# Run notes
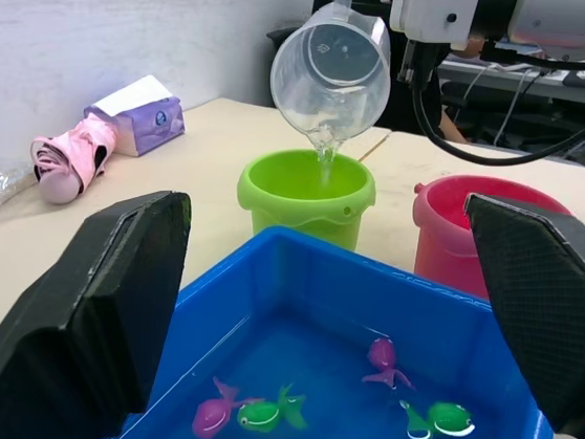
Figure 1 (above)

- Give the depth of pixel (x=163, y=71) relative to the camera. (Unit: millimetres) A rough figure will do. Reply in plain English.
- From the viewpoint of this photo, pixel (x=163, y=71) is 778 millimeters away.
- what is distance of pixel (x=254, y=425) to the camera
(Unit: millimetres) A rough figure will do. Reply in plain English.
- Along the camera's viewing axis, pixel (x=254, y=425) is 230 millimeters out.
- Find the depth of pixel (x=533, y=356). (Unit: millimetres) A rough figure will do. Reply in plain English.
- The range from the camera to pixel (x=533, y=356) is 71 millimeters.
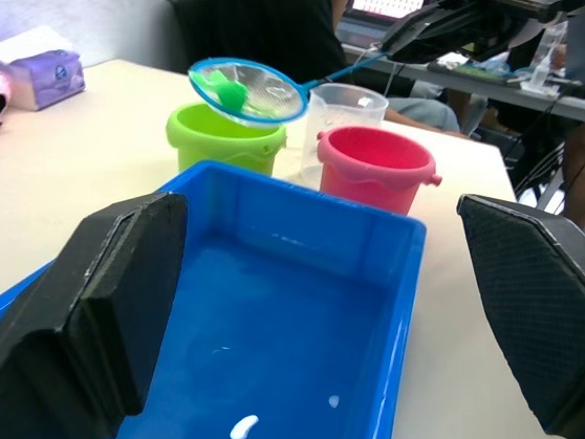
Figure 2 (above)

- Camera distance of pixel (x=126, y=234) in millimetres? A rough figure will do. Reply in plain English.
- Pixel (x=126, y=234) has a depth from the camera of 68 millimeters.
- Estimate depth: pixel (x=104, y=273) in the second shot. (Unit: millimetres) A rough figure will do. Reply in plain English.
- The camera sees pixel (x=104, y=273) in the second shot at a depth of 60 millimeters.
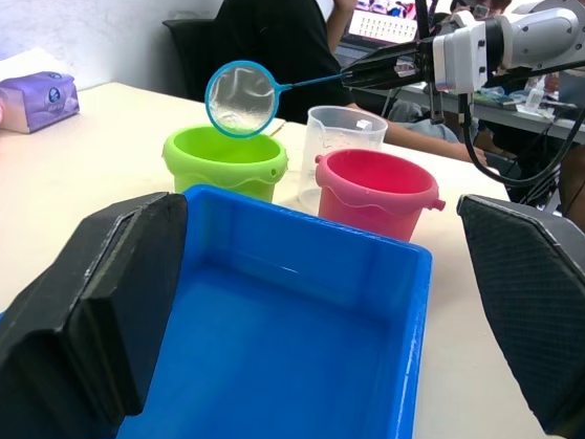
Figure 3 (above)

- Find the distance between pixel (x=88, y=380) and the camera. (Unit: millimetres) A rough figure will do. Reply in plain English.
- Relative to the camera, pixel (x=88, y=380) sits at a depth of 60 millimeters.
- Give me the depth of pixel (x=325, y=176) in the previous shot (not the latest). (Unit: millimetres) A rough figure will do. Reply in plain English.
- The range from the camera to pixel (x=325, y=176) in the previous shot (not the latest) is 410 millimeters.
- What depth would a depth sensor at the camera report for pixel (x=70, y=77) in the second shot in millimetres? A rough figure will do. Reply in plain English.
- The distance from the camera to pixel (x=70, y=77) in the second shot is 670 millimeters.
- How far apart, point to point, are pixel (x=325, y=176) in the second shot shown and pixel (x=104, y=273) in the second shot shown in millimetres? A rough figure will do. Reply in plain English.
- The real-world distance between pixel (x=325, y=176) in the second shot shown and pixel (x=104, y=273) in the second shot shown is approximately 358 millimeters.
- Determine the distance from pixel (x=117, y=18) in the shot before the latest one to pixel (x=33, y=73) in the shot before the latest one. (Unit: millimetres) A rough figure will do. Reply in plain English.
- A straight line from pixel (x=117, y=18) in the shot before the latest one to pixel (x=33, y=73) in the shot before the latest one would be 347 millimeters long.
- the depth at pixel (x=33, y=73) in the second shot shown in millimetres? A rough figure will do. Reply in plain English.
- Relative to the camera, pixel (x=33, y=73) in the second shot shown sits at a depth of 594 millimeters.
